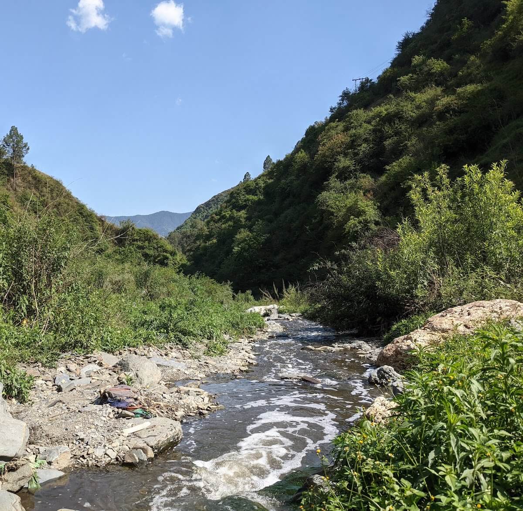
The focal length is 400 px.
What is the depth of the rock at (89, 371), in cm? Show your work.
Opposite edges: (79, 376), (97, 364)
Actual span ≈ 39.7 cm
Span in the image = √((97 - 79)² + (376 - 364)²) = 22 px
Distance from the camera = focal length · actual span / span in the image = 400 · 39.7 / 22 = 721.8 cm
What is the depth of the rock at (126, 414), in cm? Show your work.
Opposite edges: (116, 414), (134, 414)
Actual span ≈ 25.2 cm
Span in the image = 134 - 116 = 18 px
Distance from the camera = focal length · actual span / span in the image = 400 · 25.2 / 18 = 560.0 cm
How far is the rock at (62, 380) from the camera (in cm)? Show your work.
Opposite edges: (54, 381), (69, 376)
Actual span ≈ 27.8 cm
Span in the image = √((69 - 54)² + (381 - 376)²) = 16 px
Distance from the camera = focal length · actual span / span in the image = 400 · 27.8 / 16 = 695.0 cm
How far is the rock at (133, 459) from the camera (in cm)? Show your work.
Opposite edges: (123, 458), (143, 458)
Actual span ≈ 24.9 cm
Span in the image = 143 - 123 = 20 px
Distance from the camera = focal length · actual span / span in the image = 400 · 24.9 / 20 = 498.0 cm
